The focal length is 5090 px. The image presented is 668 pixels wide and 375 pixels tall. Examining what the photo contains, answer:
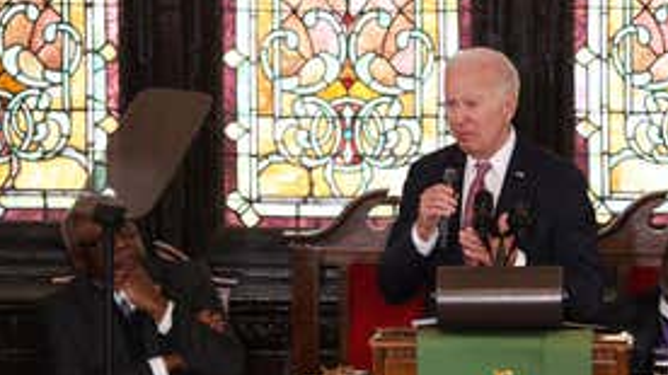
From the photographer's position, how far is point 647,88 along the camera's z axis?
50.6 ft

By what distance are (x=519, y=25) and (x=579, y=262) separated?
2.29 m

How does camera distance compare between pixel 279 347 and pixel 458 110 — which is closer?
pixel 458 110

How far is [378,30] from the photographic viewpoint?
608 inches

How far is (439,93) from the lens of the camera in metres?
15.5

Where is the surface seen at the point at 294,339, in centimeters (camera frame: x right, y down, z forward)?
(-11, 44, 1456)

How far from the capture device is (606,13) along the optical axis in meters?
15.4

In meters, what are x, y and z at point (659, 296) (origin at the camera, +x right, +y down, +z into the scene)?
(0.90, 0.30, 14.08)

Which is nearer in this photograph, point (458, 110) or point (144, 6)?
point (458, 110)

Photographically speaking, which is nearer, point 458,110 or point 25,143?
point 458,110

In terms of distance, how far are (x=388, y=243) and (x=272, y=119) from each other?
1865mm

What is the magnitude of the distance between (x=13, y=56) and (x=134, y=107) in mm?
5520

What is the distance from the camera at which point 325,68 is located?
15.5 m

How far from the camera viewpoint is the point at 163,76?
604 inches

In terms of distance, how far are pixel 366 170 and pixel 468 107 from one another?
266 cm

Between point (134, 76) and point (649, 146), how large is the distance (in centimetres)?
157

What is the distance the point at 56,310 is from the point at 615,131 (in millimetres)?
2269

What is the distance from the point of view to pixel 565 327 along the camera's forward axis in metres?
11.9

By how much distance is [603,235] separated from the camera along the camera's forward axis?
47.6 feet

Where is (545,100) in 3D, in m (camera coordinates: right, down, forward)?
(0.64, -0.26, 15.29)

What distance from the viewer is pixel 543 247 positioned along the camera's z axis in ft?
43.2
